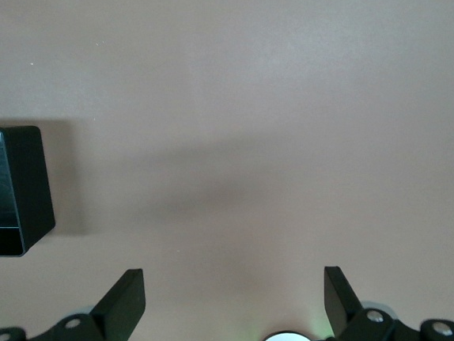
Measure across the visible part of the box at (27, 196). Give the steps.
True span ≈ 23.4 cm
Edge pixels: (27, 126), (27, 251)
Span in the image = 251 - 126 = 125 px
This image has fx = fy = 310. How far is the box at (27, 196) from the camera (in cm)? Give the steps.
Distance = focal length · true span / span in the image = 310 · 23.4 / 125 = 58.0 cm
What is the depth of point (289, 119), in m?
0.59
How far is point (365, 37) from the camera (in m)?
0.56
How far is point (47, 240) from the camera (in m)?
0.68
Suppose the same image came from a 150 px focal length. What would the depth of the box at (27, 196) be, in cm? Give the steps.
Distance = focal length · true span / span in the image = 150 · 23.4 / 125 = 28.1 cm
